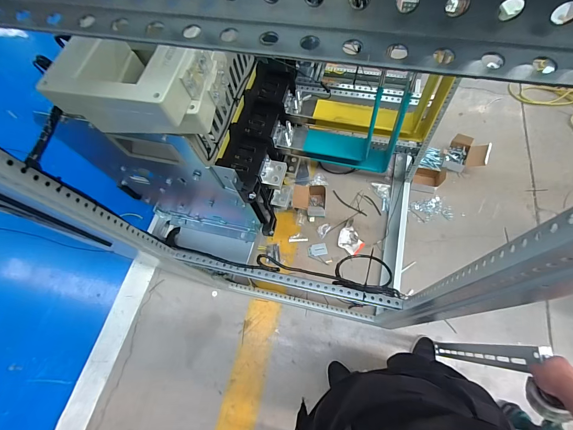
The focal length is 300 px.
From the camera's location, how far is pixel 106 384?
1300 millimetres

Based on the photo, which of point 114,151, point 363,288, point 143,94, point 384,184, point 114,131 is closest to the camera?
point 143,94

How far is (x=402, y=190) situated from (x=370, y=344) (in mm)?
723

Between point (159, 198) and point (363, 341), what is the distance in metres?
0.97

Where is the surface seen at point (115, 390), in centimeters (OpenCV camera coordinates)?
(-67.3, 69.3, 128.1)

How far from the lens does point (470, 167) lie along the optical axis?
145.1 cm

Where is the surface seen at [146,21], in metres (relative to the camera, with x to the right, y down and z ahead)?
(-0.071, -0.100, 0.154)

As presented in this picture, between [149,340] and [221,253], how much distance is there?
2.190 feet

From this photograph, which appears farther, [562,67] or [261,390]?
[261,390]

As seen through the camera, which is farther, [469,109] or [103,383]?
[469,109]

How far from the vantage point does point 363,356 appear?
1.24 metres

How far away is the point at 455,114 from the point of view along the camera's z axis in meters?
1.69

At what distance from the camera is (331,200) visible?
150.1 cm

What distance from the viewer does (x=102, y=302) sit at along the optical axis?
1439mm

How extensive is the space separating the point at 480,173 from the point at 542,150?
46.9 cm

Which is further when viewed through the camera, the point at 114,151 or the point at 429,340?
the point at 429,340

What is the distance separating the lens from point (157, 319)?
53.18 inches

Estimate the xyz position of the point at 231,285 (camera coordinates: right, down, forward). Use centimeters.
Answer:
(-22.9, 29.4, 130.2)

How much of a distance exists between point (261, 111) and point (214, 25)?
21.31 inches

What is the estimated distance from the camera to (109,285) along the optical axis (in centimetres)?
146.3

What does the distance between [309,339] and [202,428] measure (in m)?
0.51

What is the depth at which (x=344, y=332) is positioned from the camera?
1275mm

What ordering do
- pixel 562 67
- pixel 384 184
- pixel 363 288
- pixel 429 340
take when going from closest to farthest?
pixel 562 67, pixel 363 288, pixel 429 340, pixel 384 184
